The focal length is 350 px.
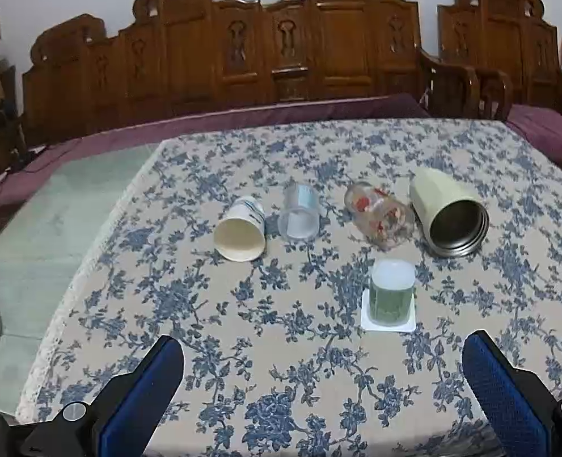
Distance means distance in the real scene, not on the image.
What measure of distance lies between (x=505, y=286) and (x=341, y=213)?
0.277 m

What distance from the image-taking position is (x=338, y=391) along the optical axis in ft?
1.020

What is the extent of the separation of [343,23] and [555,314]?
1438mm

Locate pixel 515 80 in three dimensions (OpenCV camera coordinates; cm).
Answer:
(114.0, -75.6, 133.2)

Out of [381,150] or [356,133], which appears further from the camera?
[356,133]

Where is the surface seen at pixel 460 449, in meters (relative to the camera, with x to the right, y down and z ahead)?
(0.180, 0.231, 0.273)

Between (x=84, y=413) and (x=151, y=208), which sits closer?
(x=84, y=413)

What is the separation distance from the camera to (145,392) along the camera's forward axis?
0.087 m

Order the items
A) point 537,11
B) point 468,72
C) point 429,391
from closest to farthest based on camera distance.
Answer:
point 429,391 < point 468,72 < point 537,11

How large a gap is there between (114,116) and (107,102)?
8.9cm

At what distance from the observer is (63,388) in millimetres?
331

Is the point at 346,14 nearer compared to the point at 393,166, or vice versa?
the point at 393,166

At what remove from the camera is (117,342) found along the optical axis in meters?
0.388

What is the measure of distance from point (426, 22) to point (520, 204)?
49.24 inches

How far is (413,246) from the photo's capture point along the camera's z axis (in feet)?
1.538

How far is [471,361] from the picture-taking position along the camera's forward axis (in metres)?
0.097

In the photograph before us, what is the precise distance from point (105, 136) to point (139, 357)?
4.641ft

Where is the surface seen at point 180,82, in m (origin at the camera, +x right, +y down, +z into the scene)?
(-0.484, -0.678, 1.491)

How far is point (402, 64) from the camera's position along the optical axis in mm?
1382

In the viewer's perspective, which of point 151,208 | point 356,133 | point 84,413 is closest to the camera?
point 84,413

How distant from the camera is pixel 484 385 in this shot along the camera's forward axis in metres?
0.087

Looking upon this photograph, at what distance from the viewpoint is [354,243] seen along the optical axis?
19.27 inches

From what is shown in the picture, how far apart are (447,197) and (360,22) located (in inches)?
50.41
